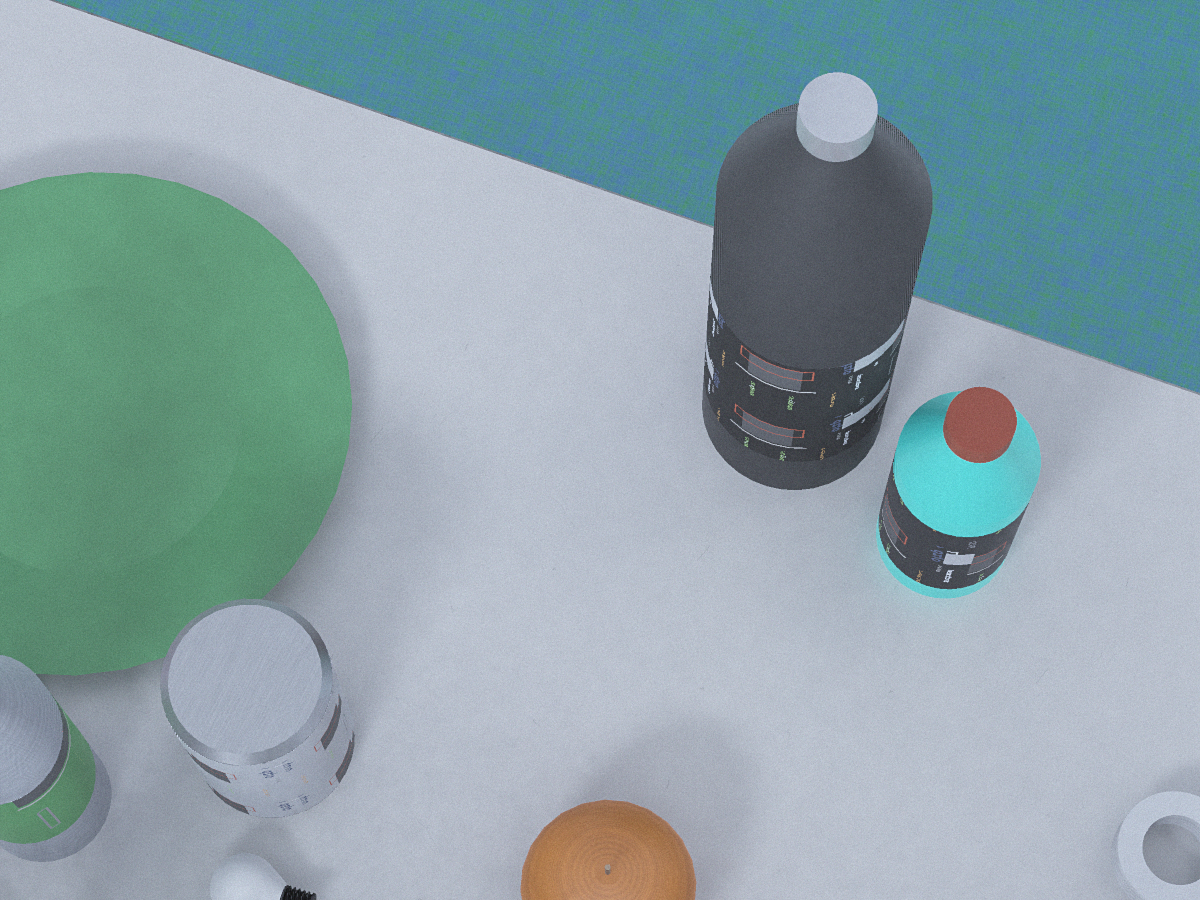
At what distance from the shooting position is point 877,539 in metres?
1.29

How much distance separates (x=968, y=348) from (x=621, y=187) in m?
0.77

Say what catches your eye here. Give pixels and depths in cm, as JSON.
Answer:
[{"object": "can", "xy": [258, 707], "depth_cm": 115.9}]

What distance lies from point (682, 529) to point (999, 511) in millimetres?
178

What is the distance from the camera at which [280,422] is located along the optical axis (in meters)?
1.31

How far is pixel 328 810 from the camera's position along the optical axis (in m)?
1.25

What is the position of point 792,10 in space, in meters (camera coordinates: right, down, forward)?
(0.150, -0.342, 2.115)

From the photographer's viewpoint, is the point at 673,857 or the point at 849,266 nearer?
the point at 849,266

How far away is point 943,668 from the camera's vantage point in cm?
127.5

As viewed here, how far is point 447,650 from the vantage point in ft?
4.20

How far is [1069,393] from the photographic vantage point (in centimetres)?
132.3

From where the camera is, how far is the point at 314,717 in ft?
3.80

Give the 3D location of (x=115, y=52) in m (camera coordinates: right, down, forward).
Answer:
(-0.248, -0.204, 1.393)

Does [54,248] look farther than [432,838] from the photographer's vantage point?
Yes

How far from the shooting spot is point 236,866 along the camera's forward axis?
3.993 feet

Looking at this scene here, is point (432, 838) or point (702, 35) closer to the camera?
point (432, 838)

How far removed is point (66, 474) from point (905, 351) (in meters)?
0.41

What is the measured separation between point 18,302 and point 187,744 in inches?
11.47
